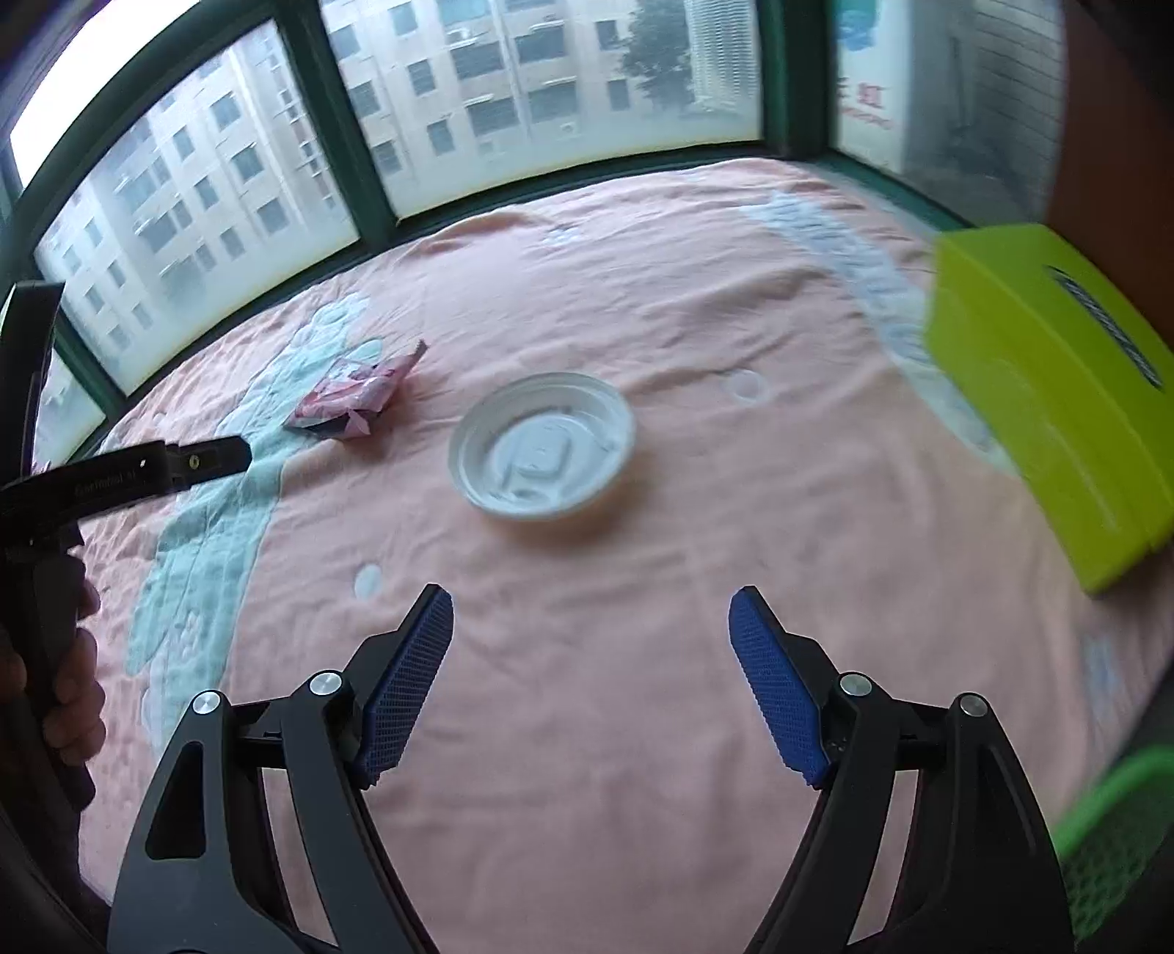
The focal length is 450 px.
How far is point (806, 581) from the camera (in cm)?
17.3
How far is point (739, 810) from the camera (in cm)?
12.4
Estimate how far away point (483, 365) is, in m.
0.297
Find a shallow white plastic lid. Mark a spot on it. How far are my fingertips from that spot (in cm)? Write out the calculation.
Where the fingertips would meet: at (594, 599), depth ≈ 12.9 cm
Shallow white plastic lid: at (540, 448), depth ≈ 23.9 cm
Forward = object depth - fingertip depth = 23.9 - 12.9 = 11.0 cm
Right of the fingertips ≈ -2.8 cm
Down from the fingertips ≈ -5.0 cm
Distance = √(forward² + right² + down²) = √(11.0² + (-2.8)² + (-5.0)²) = 12.4 cm
